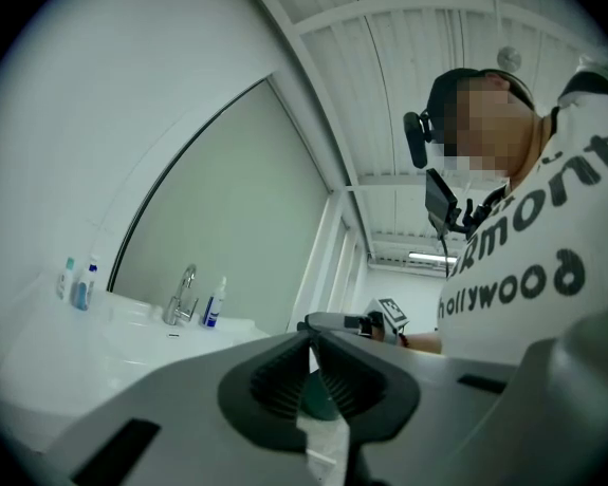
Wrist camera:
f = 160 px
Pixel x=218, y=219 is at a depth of 0.89 meters.
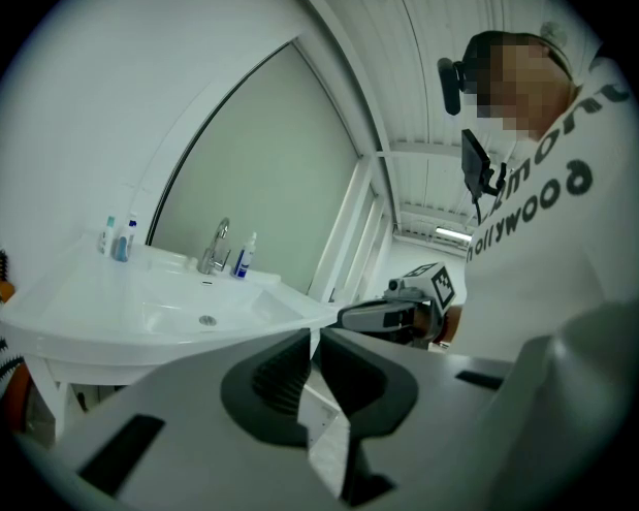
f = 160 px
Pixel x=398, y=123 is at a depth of 1.35 meters.
